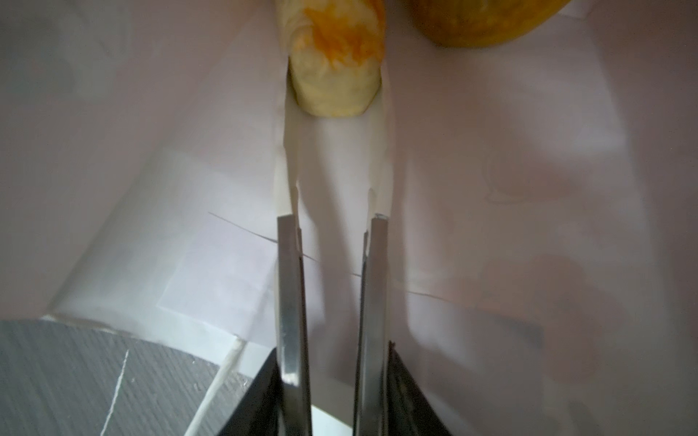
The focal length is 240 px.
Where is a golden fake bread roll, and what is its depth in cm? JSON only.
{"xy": [333, 32], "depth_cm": 11.4}
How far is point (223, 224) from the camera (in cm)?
13.6
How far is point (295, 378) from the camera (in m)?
0.075
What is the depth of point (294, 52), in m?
0.115
